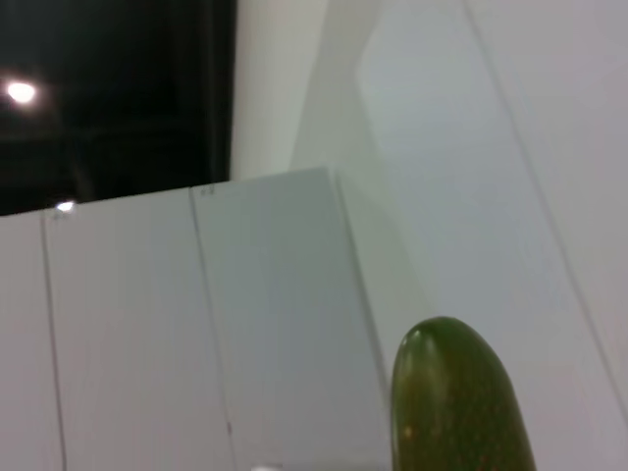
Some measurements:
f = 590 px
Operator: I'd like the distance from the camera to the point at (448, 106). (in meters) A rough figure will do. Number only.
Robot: 0.68
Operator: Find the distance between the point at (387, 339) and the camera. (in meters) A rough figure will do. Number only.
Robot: 1.01
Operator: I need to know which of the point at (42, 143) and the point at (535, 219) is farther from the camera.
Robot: point at (42, 143)
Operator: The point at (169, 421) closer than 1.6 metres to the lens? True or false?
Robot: True.
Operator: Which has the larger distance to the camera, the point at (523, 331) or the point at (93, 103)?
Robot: point at (93, 103)
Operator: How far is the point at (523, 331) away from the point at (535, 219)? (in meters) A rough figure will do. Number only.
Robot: 0.13
